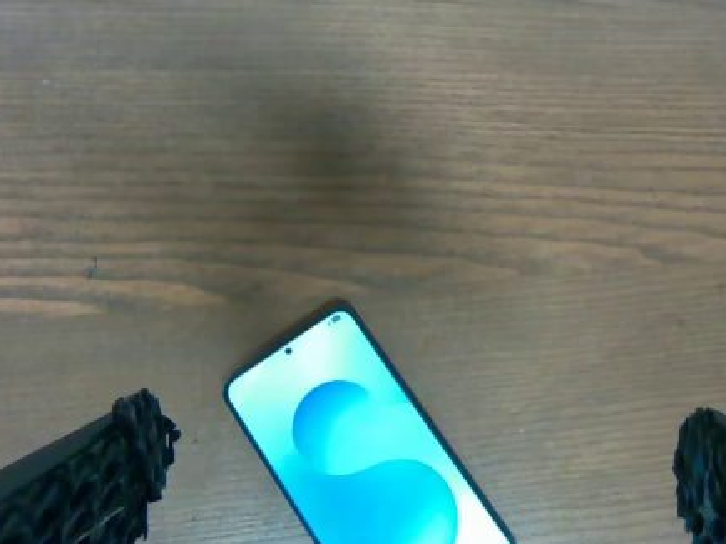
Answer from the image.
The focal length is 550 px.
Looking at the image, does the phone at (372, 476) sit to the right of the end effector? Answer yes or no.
no
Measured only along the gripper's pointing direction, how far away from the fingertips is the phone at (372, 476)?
about 115 millimetres
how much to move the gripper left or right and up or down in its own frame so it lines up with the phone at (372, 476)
24 millimetres left; 140 millimetres down
